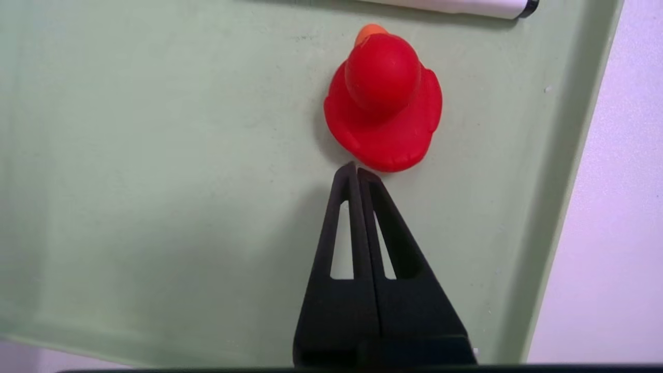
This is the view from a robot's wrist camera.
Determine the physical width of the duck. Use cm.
Approximately 4.5cm.
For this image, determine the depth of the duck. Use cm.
Approximately 11.0cm.
